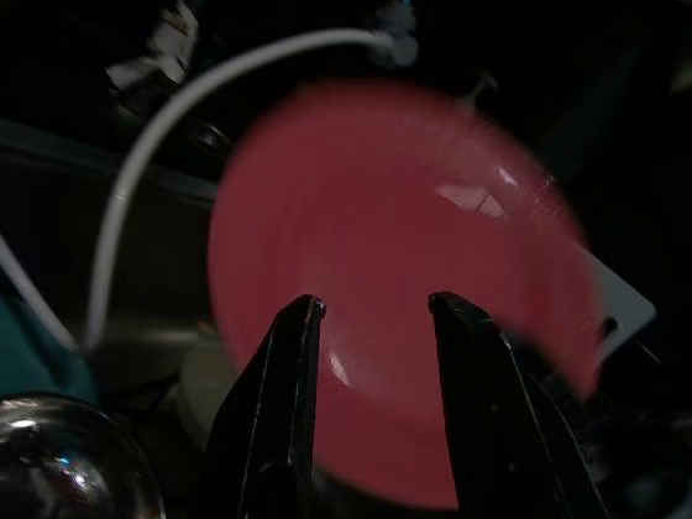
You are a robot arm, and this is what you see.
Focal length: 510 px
The spot at (185,433) is at a depth of 52.2 centimetres.
From the look of it, the spot at (190,197) is 50.9 centimetres from the camera.
Relative to the camera, the spot at (64,166) sits at a depth of 39.6 centimetres.
The extra depth of the spot at (53,494) over the spot at (379,308) is 11.8 centimetres.
